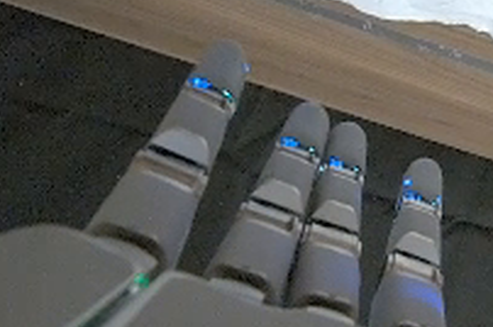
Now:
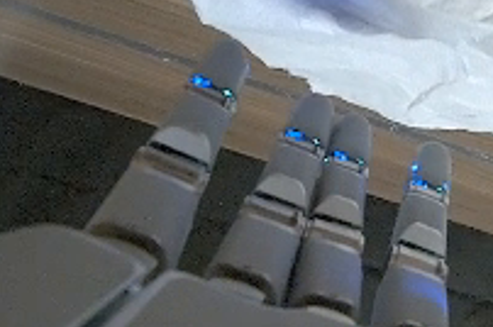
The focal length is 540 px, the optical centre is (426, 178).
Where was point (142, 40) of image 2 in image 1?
out of view
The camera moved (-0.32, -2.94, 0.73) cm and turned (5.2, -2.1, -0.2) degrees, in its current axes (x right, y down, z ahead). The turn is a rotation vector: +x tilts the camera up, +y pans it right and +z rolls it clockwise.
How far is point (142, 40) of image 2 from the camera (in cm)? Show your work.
Same point in image 1: out of view, so can't triangulate
Estimated depth ≈ 34.2 cm
